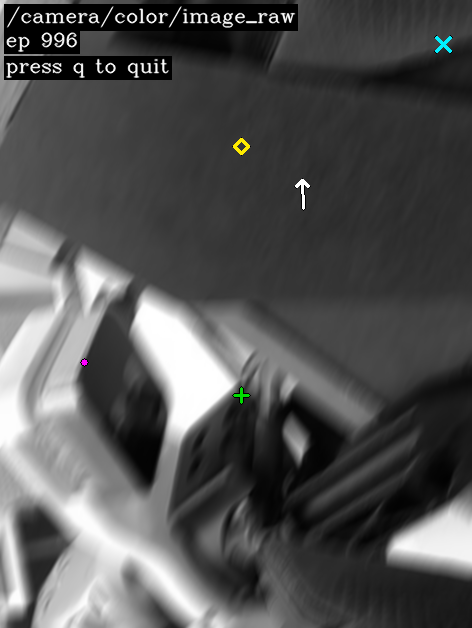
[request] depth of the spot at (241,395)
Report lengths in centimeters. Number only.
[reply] 18.1
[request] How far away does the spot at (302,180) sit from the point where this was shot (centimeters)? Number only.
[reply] 10.8
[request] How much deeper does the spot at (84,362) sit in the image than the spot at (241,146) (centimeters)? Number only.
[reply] 4.4
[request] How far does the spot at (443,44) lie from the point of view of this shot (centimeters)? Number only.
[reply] 9.3
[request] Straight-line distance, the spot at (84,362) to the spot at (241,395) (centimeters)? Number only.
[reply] 5.0
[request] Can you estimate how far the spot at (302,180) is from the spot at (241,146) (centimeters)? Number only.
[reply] 1.1
